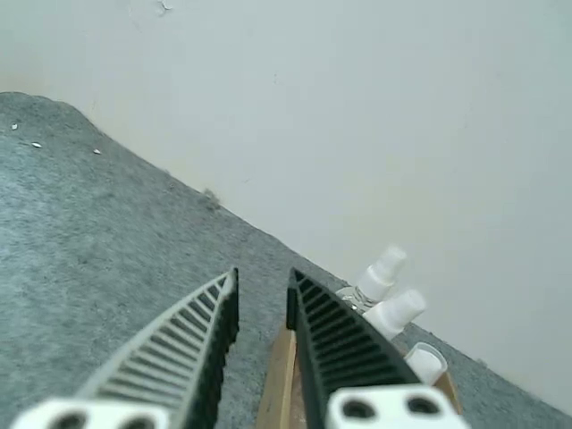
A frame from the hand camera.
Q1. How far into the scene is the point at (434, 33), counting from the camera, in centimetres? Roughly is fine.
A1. It's about 44 cm away.

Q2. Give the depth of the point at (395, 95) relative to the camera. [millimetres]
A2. Around 474 mm.

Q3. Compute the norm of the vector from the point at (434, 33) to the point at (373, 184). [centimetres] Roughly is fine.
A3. About 18 cm.

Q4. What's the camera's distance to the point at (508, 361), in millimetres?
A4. About 569 mm.

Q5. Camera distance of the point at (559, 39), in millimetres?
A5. Close to 414 mm.

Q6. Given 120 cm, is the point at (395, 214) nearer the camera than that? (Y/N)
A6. Y

